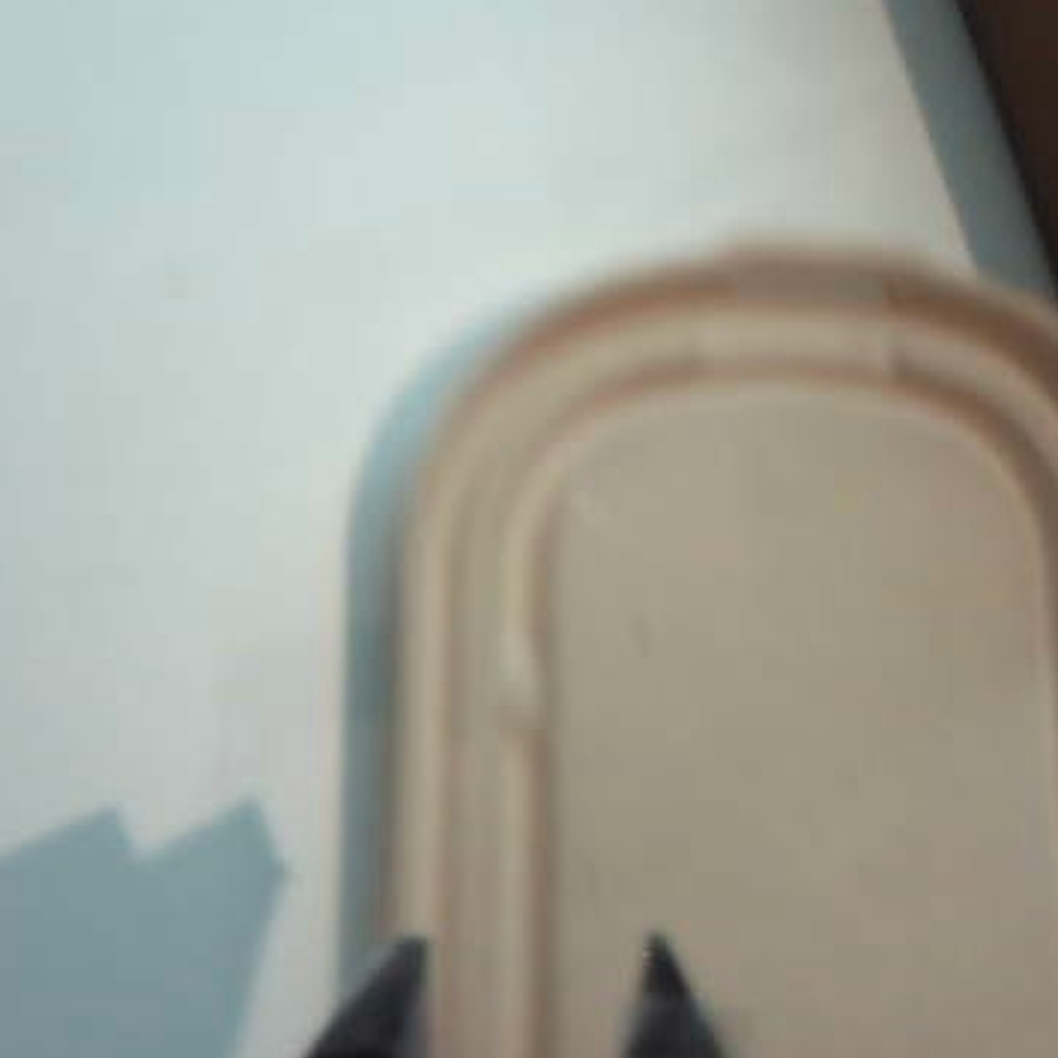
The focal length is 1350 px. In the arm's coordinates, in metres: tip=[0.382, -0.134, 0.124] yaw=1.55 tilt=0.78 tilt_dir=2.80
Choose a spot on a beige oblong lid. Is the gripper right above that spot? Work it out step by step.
Beige oblong lid: pixel (793, 659)
Going straight down, the gripper lands at: (389, 874)
Gap right in the image ~ 0.057 m
Gap up in the image ~ 0.030 m
Image right, in the arm's axes = (cos(yaw), sin(yaw)) = (cos(1.55), sin(1.55)) = (0.021, 1.000)
Image up, in the arm's axes = (-sin(yaw), cos(yaw)) = (-1.000, 0.021)
Move = gap right * image right + gap up * image up = 0.057 * (0.021, 1.000) + 0.030 * (-1.000, 0.021) = (-0.029, 0.058) m
Target = tip + move = (0.382, -0.134) + (-0.029, 0.058) = (0.353, -0.076) m
Distance to move = sqrt((-0.029)**2 + 0.058**2) = 0.065 m
Lined up (within 0.02 m)? 0.065 >= 0.02, so no
